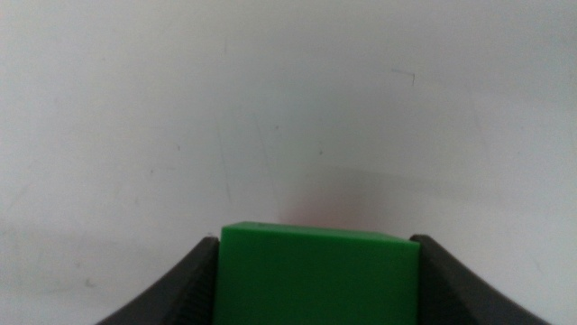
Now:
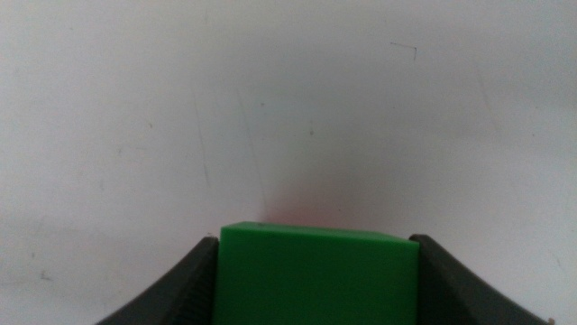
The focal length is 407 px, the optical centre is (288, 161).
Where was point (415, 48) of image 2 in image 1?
[413, 74]
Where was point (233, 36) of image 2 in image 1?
[250, 66]
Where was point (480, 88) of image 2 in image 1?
[471, 110]
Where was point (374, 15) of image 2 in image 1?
[376, 45]
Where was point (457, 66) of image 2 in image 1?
[451, 90]
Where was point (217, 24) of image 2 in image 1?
[235, 55]
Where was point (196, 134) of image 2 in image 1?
[218, 156]
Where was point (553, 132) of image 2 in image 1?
[536, 149]
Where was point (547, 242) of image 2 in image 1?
[530, 247]
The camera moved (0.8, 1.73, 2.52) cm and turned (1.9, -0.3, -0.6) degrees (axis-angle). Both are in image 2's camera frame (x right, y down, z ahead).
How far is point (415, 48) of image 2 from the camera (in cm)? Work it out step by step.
Match in image 1: (413, 74)
Lens distortion: small
With the camera's turn undone = (413, 74) rotated by (-1.9, 0.3, 0.6) degrees = (415, 89)
Parallax in y = 89 - 48 = 41 px
Pixels from centre = 89 - 161 = -72 px
Depth = (focal length · move down - pixels from centre · move ahead) / parallax = (407 · 1.73 - (-72) · 2.52) / 41 = (704.11 - (-181.44)) / 41 = 885.55 / 41 = 21.6 cm
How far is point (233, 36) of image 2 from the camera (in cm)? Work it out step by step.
Match in image 1: (250, 66)
Lens distortion: small
With the camera's turn undone = (250, 66) rotated by (-1.9, 0.3, 0.6) degrees = (253, 80)
Parallax in y = 80 - 36 = 44 px
Pixels from centre = 80 - 161 = -81 px
Depth = (focal length · move down - pixels from centre · move ahead) / parallax = (407 · 1.73 - (-81) · 2.52) / 44 = (704.11 - (-204.12)) / 44 = 908.23 / 44 = 20.6 cm
